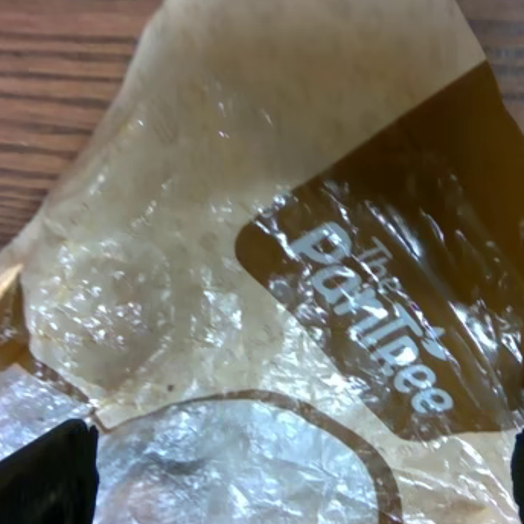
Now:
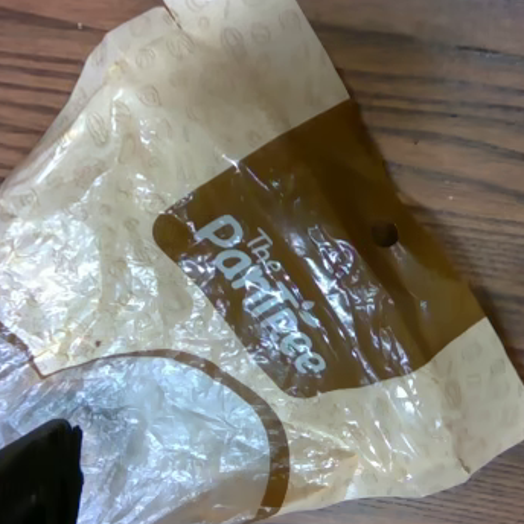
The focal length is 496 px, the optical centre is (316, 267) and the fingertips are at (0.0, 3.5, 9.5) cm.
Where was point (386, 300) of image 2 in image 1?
out of view
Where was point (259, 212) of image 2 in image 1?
[373, 217]
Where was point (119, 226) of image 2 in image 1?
[193, 244]
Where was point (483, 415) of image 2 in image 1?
out of view
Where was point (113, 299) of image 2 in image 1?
[188, 334]
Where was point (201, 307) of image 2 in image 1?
[294, 338]
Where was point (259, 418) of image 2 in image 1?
[365, 465]
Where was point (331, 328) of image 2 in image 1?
[464, 359]
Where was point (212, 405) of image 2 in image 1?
[307, 453]
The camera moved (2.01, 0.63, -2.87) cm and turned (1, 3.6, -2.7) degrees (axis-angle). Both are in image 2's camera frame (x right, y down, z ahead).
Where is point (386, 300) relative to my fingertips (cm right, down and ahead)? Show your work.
Match in image 1: out of view, so can't triangulate
Estimated depth ≈ 13.1 cm
Right of the camera = (x - centre x) * depth / focal length = (386 - 316) * 13.1 / 496 = 1.8 cm
Down from the camera = (y - centre y) * depth / focal length = (300 - 267) * 13.1 / 496 = 0.9 cm
From the fingertips = (right, down, depth) - fingertips = (1.8, 0.9, 13.1) - (0.0, 3.5, 9.5) = (1.8, -2.6, 3.6) cm
Between the fingers? no
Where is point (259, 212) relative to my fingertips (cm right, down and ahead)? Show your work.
Match in image 1: (373, 217)
Lens distortion: small
Without the rotation = (373, 217) rotated by (-1, -3.6, 2.7) degrees = (344, 228)
Disparity in x = 344 - 259 = 85 px
Pixels from centre = 344 - 316 = 28 px
Depth = (focal length * move right - pixels from centre * move ahead) / disparity = (496 * 2.01 - 28 * (-2.87)) / 85 = (996.96 - (-80.36)) / 85 = 1077.32 / 85 = 12.7 cm
Right of the camera = (x - centre x) * depth / focal length = (259 - 316) * 12.7 / 496 = -1.5 cm
Down from the camera = (y - centre y) * depth / focal length = (212 - 267) * 12.7 / 496 = -1.4 cm
From the fingertips = (right, down, depth) - fingertips = (-1.5, -1.4, 12.7) - (0.0, 3.5, 9.5) = (-1.5, -4.9, 3.2) cm
Between the fingers? no
